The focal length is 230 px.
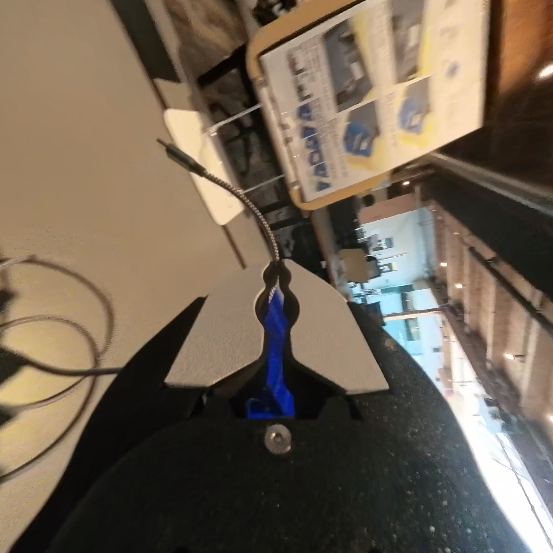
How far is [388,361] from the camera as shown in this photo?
0.226 ft

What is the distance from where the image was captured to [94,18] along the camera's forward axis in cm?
32.2

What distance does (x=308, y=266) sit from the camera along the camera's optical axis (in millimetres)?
2367

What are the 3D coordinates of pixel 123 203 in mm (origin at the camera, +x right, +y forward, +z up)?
(-204, 310, 98)

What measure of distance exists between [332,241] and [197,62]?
2.040 meters

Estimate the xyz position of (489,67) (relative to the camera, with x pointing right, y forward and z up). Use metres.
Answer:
(3.123, 3.397, 3.056)

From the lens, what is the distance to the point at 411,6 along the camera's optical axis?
0.409m

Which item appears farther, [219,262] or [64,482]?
[219,262]

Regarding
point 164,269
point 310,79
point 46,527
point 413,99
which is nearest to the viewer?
point 46,527

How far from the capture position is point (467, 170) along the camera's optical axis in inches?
141.20

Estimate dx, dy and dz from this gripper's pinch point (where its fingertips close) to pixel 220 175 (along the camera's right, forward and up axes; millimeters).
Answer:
(-128, 388, 220)

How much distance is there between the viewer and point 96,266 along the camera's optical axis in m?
0.265

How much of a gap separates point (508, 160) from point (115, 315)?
201.47 inches

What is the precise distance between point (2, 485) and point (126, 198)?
29.9 cm

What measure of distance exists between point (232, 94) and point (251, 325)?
3231 mm

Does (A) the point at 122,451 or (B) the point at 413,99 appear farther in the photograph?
(B) the point at 413,99

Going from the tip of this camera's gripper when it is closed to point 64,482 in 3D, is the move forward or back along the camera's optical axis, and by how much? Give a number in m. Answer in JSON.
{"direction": "back", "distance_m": 0.097}

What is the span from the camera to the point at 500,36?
9.444 ft

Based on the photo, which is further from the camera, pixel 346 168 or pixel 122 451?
pixel 346 168

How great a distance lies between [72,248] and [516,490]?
7705 millimetres

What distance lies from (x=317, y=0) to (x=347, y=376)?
60.4 cm

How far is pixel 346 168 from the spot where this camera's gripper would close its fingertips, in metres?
0.466

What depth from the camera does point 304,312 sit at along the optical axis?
0.284 ft

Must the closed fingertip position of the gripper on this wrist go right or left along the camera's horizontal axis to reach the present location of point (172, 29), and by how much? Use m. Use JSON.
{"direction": "left", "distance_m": 0.217}

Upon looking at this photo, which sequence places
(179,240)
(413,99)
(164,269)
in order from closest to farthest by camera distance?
(164,269), (179,240), (413,99)

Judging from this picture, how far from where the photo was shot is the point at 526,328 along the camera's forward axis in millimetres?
4292

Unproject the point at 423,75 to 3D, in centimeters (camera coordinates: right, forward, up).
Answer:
(28.9, 45.8, 39.7)
